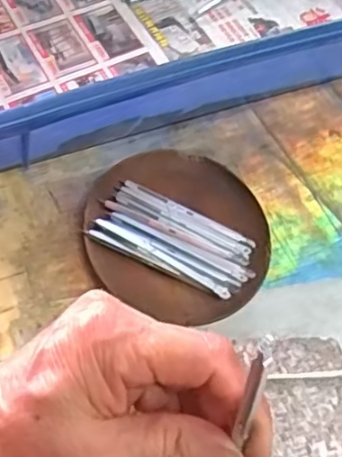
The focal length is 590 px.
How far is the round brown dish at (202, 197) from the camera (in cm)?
38.0
